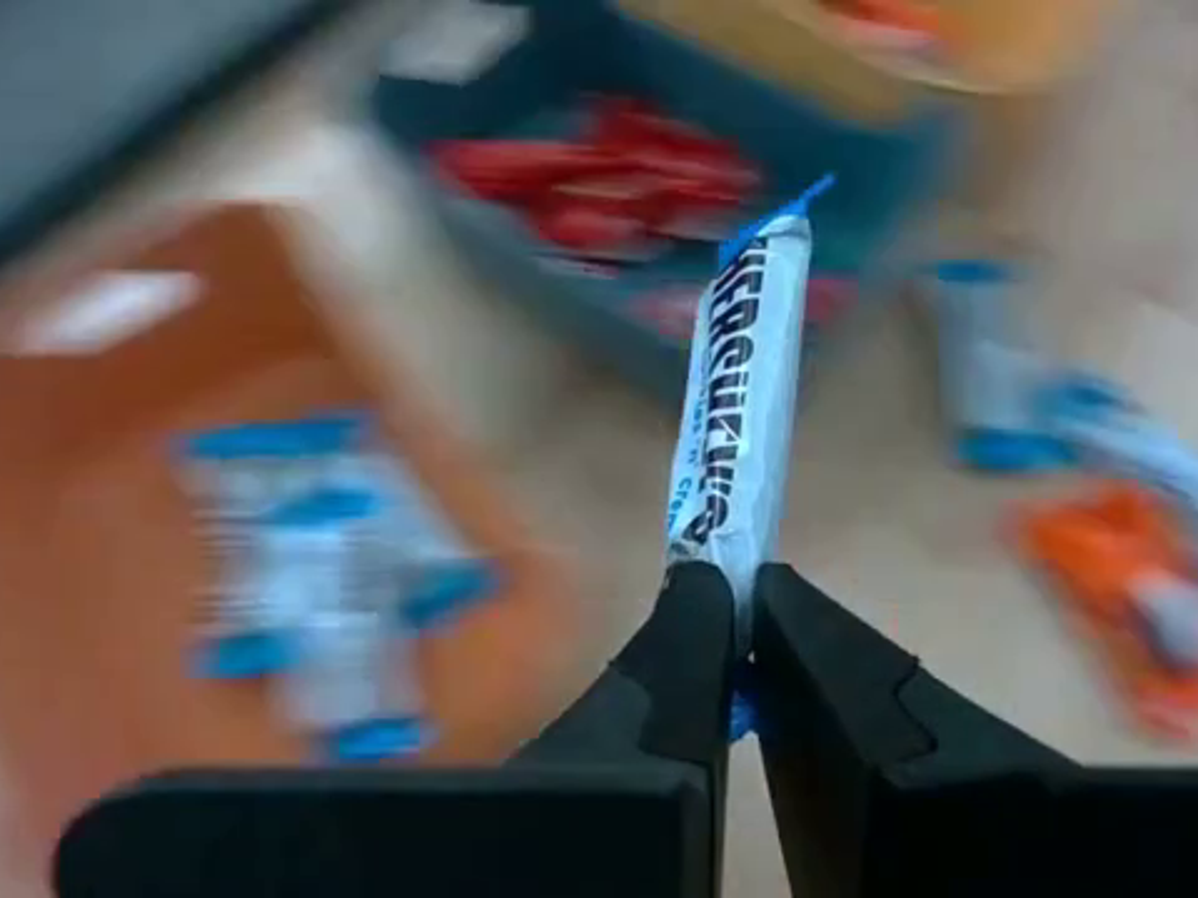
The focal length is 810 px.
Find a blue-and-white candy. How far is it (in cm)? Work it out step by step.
Position in the image: (740, 375)
Opposite edges: (688, 395), (791, 411)
Apparent size = sqrt((791 - 688)^2 + (411 - 395)^2) = 104 px
Actual size ≈ 1.5 cm
Distance = focal length * actual size / apparent size = 810 * 1.5 / 104 = 11.7 cm
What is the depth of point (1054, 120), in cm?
39.0
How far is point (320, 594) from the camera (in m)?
0.266
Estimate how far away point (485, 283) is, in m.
0.334
